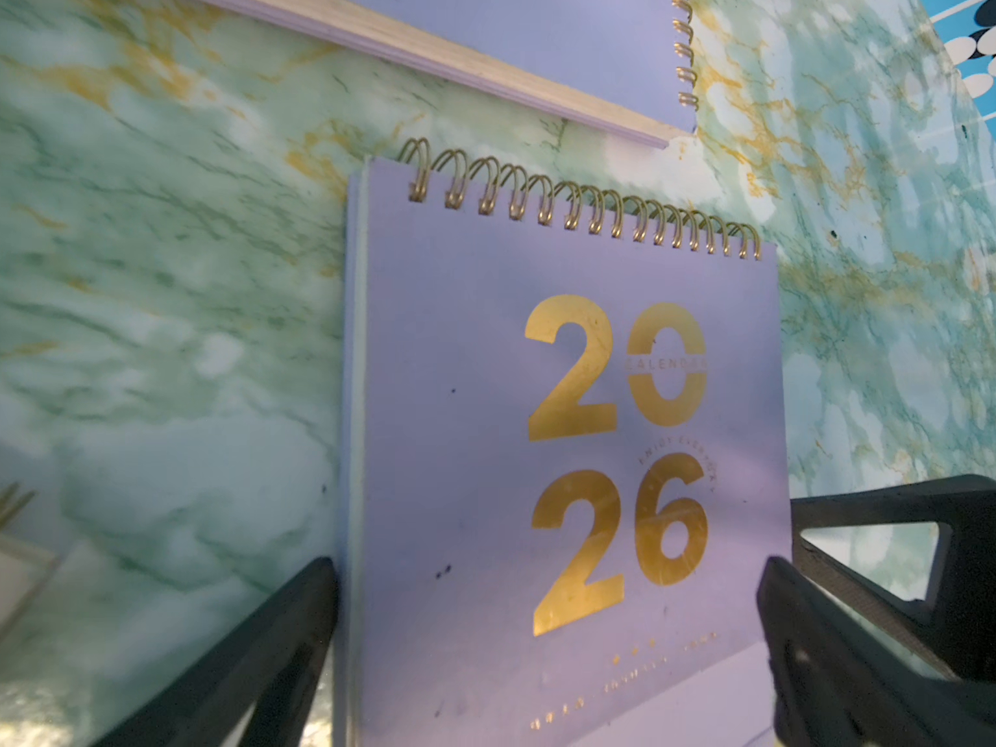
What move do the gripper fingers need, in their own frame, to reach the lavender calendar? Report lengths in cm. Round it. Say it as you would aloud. Right one centimetre, up zero centimetres and forward three centimetres.
